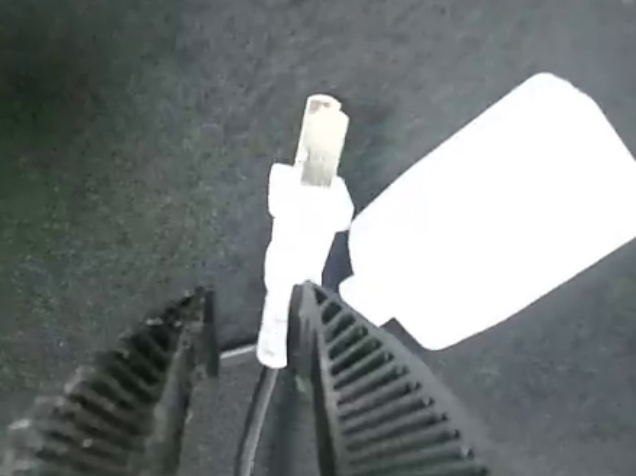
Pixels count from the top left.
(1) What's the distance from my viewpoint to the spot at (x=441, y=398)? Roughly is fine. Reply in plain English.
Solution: The spot at (x=441, y=398) has a depth from the camera of 10 cm.
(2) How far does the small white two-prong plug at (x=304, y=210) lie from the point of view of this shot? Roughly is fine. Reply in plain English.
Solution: The distance from the camera to the small white two-prong plug at (x=304, y=210) is 12 cm.
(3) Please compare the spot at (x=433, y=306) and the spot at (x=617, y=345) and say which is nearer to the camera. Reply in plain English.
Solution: Of the spot at (x=433, y=306) and the spot at (x=617, y=345), the lower depth value goes to the spot at (x=433, y=306).
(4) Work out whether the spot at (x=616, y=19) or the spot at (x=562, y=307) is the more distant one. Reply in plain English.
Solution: For the spot at (x=616, y=19) versus the spot at (x=562, y=307), the deeper object is the spot at (x=562, y=307).
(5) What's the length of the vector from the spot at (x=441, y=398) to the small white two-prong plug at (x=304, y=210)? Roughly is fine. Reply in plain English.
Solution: distance from the spot at (x=441, y=398) to the small white two-prong plug at (x=304, y=210) is roughly 4 cm
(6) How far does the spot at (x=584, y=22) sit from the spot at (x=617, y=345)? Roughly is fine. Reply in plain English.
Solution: The spot at (x=617, y=345) and the spot at (x=584, y=22) sit about 7 cm from each other.
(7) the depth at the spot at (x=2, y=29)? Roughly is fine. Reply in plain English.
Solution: The estimated depth of the spot at (x=2, y=29) from the camera is 12 cm.
